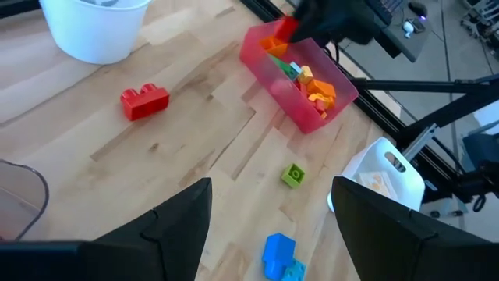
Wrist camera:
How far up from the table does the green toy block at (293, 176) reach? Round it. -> I'd say 0.02 m.
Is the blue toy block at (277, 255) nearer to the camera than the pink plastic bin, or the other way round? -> Going with the blue toy block.
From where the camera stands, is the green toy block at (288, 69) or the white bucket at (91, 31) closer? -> The white bucket is nearer.
